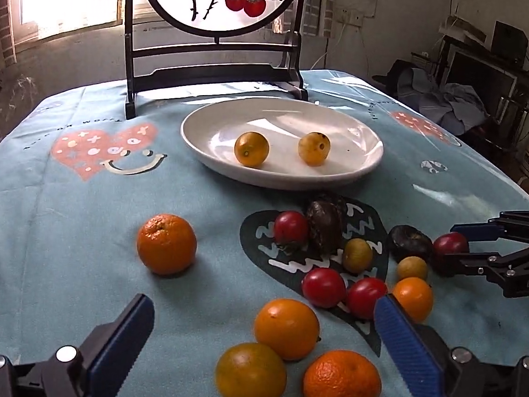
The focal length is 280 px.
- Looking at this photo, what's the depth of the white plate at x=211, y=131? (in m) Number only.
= 0.369
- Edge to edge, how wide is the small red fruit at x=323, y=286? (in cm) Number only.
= 3.1
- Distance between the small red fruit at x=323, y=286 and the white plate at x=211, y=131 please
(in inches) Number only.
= 10.6
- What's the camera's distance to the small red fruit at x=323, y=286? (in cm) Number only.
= 18.5
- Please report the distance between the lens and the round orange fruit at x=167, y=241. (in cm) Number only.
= 18.7
